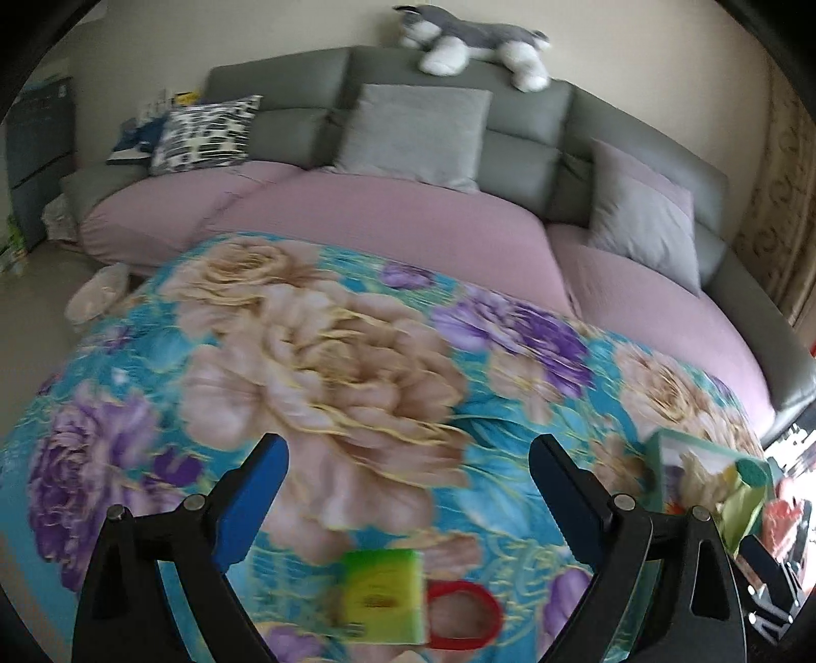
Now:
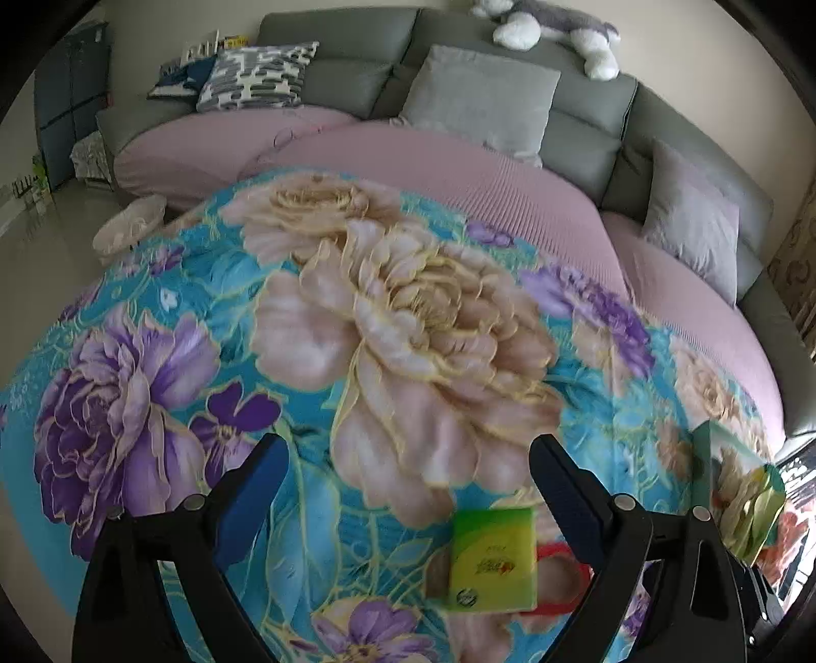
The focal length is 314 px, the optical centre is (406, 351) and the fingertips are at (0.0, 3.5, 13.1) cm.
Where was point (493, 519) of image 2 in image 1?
[377, 560]
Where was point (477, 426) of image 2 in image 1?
[375, 472]
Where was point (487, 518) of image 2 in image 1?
[372, 559]
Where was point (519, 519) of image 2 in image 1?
[401, 561]
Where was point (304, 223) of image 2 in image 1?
[228, 294]
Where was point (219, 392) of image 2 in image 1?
[160, 454]
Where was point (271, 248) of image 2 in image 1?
[200, 322]
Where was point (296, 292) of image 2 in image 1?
[217, 363]
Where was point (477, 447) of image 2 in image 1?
[375, 492]
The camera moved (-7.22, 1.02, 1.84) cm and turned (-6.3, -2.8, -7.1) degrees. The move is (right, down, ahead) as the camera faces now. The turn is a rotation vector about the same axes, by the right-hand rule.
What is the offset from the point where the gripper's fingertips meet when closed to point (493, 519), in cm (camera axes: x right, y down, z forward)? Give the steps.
Match in image 1: (377, 560)
Lens distortion: too large to triangulate
Depth ≈ 15.3 cm
Right of the camera ≈ 4.9 cm
Down from the camera ≈ 9.5 cm
Offset = (right, down, depth) - fingertips = (4.9, 9.5, 15.3) - (0.0, 3.5, 13.1) = (4.9, 6.0, 2.2) cm
Between the fingers? no
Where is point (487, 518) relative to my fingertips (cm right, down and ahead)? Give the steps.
Match in image 1: (372, 559)
Lens distortion: too large to triangulate
Depth ≈ 15.4 cm
Right of the camera ≈ 4.5 cm
Down from the camera ≈ 9.4 cm
Offset = (right, down, depth) - fingertips = (4.5, 9.4, 15.4) - (0.0, 3.5, 13.1) = (4.5, 5.9, 2.3) cm
Between the fingers? no
